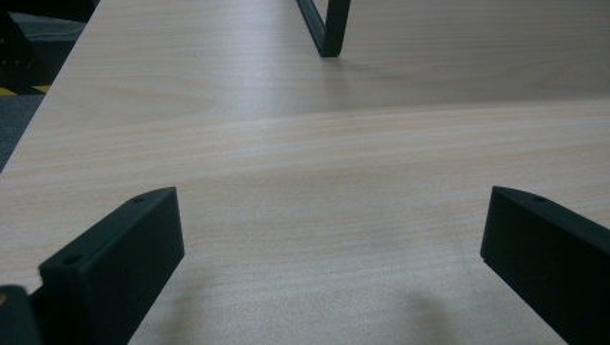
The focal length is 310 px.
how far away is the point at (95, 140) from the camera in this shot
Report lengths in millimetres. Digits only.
139

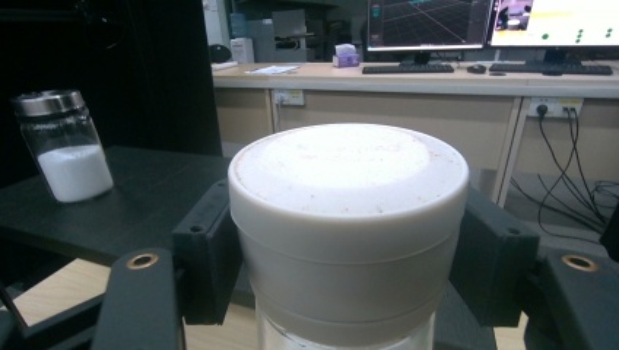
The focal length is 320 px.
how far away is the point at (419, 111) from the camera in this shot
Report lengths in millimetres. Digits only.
1394

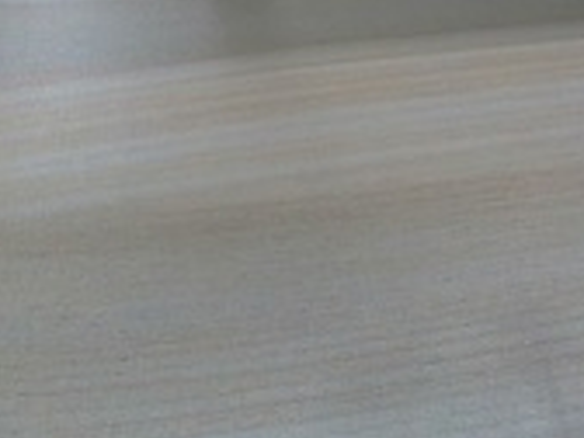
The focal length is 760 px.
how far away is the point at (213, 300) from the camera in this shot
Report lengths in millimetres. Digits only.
120

